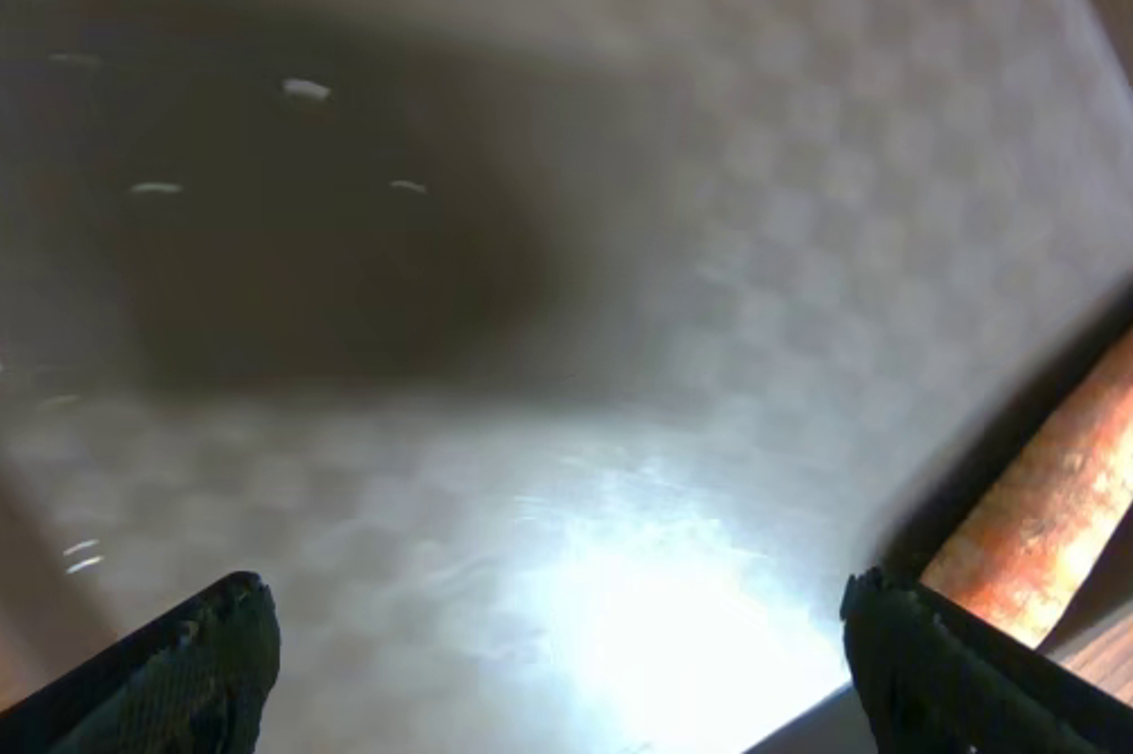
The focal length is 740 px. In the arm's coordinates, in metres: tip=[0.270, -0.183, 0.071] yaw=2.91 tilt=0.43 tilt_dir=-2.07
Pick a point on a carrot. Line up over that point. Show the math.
Carrot: at (1009, 570)
Where the gripper would land: (511, 479)
Error right in the picture ≈ 0.108 m
Error up in the picture ≈ -0.017 m
Picture right, in the arm's axes = (cos(yaw), sin(yaw)) = (cos(2.91), sin(2.91)) = (-0.973, 0.230)
Picture up, in the arm's axes = (-sin(yaw), cos(yaw)) = (-0.230, -0.973)
Move = error right × picture right + error up × picture up = 0.108 × (-0.973, 0.230) + (-0.017) × (-0.230, -0.973) = (-0.101, 0.041) m
Target = tip + move = (0.270, -0.183) + (-0.101, 0.041) = (0.169, -0.142) m
Distance to move = √((-0.101)² + 0.041²) = 0.109 m
Lined up already (within 0.02 m)? 0.109 ≥ 0.02, so no
